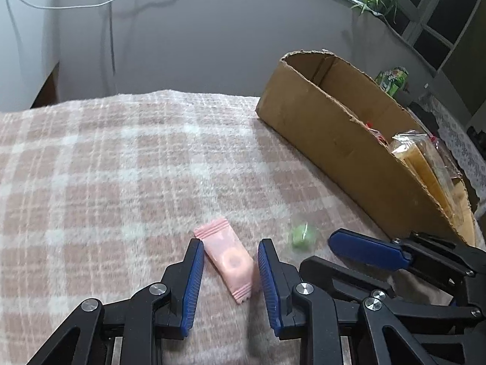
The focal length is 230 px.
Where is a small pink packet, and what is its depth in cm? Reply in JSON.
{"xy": [224, 247], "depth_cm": 12.2}
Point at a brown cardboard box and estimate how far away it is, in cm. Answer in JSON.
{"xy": [317, 100], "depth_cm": 15.0}
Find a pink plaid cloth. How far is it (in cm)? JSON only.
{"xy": [62, 205], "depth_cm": 10.8}
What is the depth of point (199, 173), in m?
0.150
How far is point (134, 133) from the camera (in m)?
0.153
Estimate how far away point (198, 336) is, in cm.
9.4
